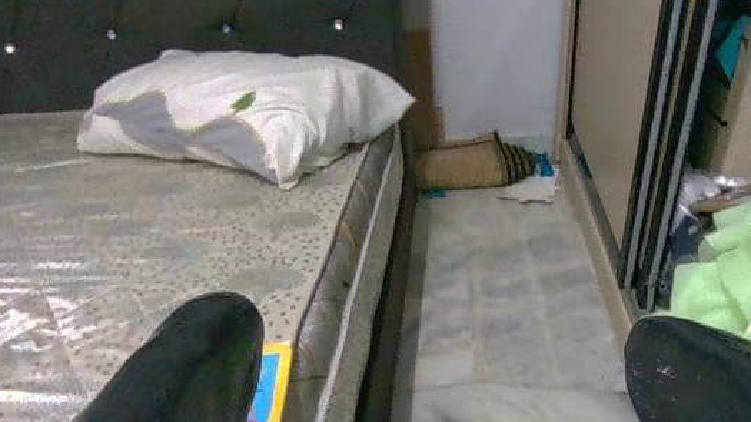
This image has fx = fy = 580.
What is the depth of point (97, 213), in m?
1.024
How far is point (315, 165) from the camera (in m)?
1.068
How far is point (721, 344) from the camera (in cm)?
8.3
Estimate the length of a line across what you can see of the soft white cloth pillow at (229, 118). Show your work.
Actual size ≈ 64.1 cm
Edge pixels: (89, 111), (389, 126)
Size in pixels = sqrt((389 - 89)^2 + (126 - 111)^2) = 300 px
